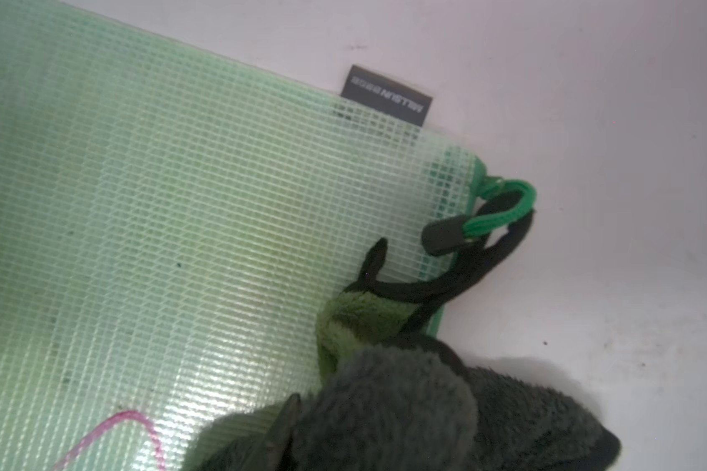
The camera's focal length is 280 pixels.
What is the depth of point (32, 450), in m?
0.108
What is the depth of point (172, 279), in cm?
11.1
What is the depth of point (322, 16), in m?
0.115
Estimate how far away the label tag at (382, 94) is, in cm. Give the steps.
True span ≈ 3.6 cm
Edge pixels: (346, 80), (427, 111)
Span in pixels = √((427 − 346)² + (111 − 80)²) = 87 px
Distance = focal length × true span ÷ span in pixels = 280 × 3.6 ÷ 87 = 11.6 cm
